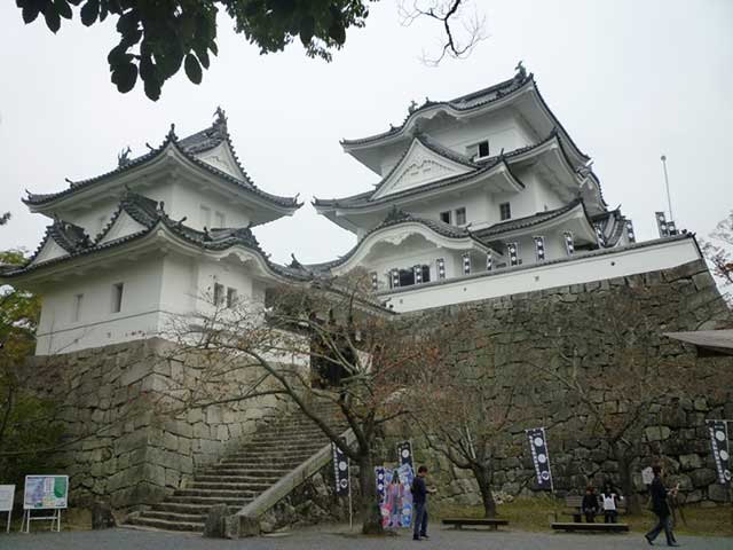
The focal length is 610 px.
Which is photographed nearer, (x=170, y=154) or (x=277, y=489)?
(x=277, y=489)

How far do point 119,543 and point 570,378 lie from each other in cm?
1000

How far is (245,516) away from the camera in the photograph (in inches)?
361

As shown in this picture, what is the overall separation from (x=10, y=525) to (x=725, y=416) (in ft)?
46.4

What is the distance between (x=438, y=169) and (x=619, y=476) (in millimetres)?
12218

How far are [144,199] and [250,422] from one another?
6134 mm

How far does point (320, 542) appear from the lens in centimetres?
851

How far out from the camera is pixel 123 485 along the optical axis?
1162 cm

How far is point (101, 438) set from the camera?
41.3 ft

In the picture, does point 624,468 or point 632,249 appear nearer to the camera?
point 624,468

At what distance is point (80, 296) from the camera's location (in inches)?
577

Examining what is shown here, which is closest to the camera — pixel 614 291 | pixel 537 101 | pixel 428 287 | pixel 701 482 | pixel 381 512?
pixel 381 512

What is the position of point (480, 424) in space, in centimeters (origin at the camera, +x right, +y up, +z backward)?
(234, -307, -1245)

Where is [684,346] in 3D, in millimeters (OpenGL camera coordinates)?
(7026, -1582, -13398)

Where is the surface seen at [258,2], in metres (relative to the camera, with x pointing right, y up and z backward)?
(-0.59, 1.49, -3.33)

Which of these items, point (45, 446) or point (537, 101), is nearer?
point (45, 446)

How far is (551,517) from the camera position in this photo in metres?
11.7

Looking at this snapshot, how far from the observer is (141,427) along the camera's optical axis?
39.0 feet

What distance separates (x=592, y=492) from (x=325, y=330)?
5.59 meters

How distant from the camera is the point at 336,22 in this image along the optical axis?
3.51 m

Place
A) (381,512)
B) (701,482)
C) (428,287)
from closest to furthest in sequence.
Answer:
1. (381,512)
2. (701,482)
3. (428,287)

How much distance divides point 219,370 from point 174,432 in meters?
1.50

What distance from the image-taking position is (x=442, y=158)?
2141 cm
